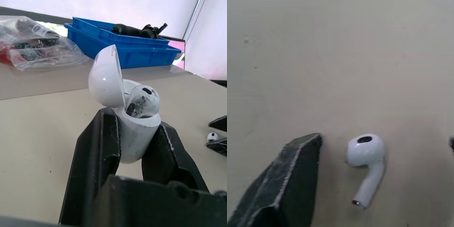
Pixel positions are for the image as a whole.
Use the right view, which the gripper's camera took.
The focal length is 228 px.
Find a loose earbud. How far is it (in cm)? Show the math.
Location: (369, 151)
Endpoints: (366, 134), (366, 207)
Span in pixels = 207 − 134 = 73 px
Actual span ≈ 3.5 cm
Distance from the camera = focal length × actual span / span in pixels = 228 × 3.5 / 73 = 10.9 cm
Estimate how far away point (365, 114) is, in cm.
12.9
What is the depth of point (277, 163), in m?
0.07
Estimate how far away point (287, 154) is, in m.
0.07
